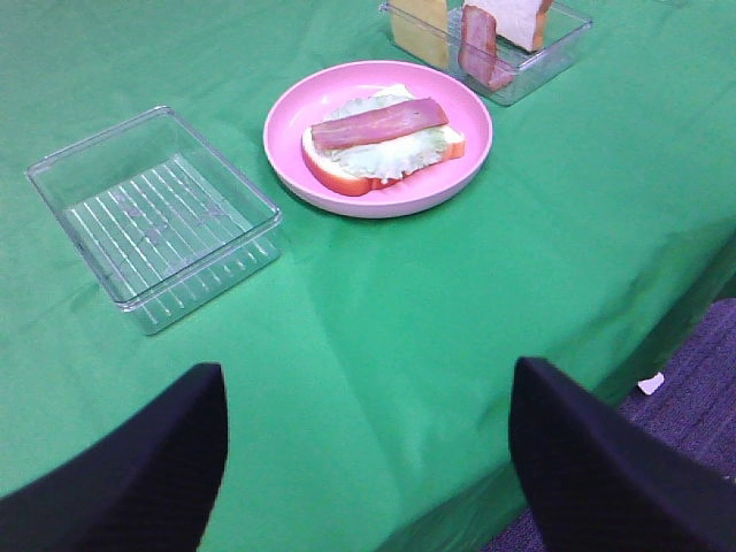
Operator: With image rows numbered from the top starting at zero, is the row number of the bread slice at 530,23 smaller than that of the bacon strip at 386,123?
Robot: yes
Operator: If pixel rows were numbered from the bottom of the photo upward, which of the bacon strip or the yellow cheese slice at 418,39 would sit on a higher-numbered row?
Robot: the yellow cheese slice
Operator: After a horizontal mirror of the image, is the bread slice at 530,23 found to the right or left of the bacon strip?
Robot: left
Operator: Coming at the bread slice at 530,23 from the side opposite the bacon strip: is that the right or left in the camera image?
Robot: right
